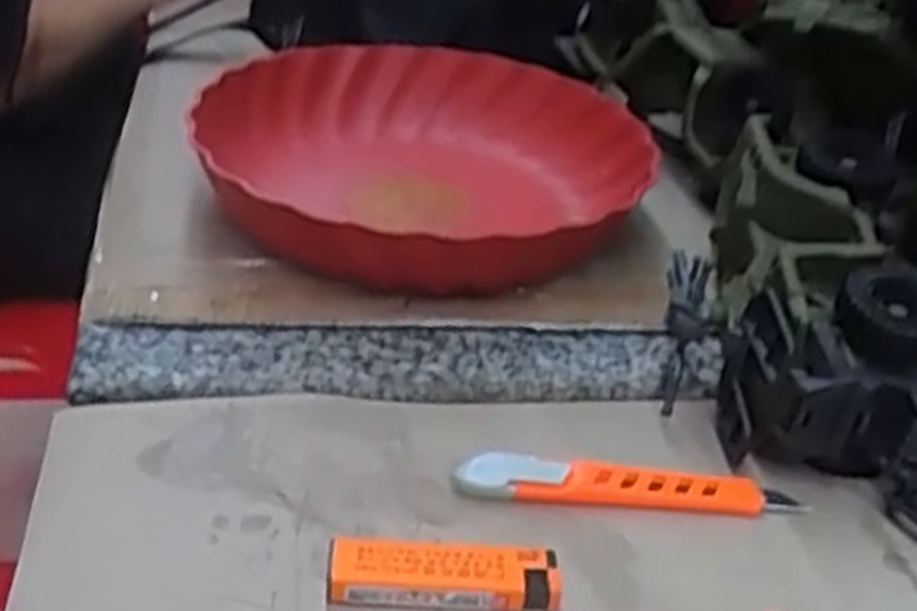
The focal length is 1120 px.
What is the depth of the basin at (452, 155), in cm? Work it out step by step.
Opposite edges: (187, 125), (658, 173)
Real size across the view ≈ 25.7 cm
Apparent size = √((658 - 187)² + (173 - 125)²) = 473 px
Depth = focal length · real size / apparent size = 1120 · 25.7 / 473 = 60.9 cm
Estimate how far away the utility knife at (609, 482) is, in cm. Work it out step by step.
Opposite edges: (451, 478), (799, 502)
Real size across the view ≈ 13.8 cm
Apparent size = √((799 - 451)² + (502 - 478)²) = 349 px
Depth = focal length · real size / apparent size = 1120 · 13.8 / 349 = 44.3 cm
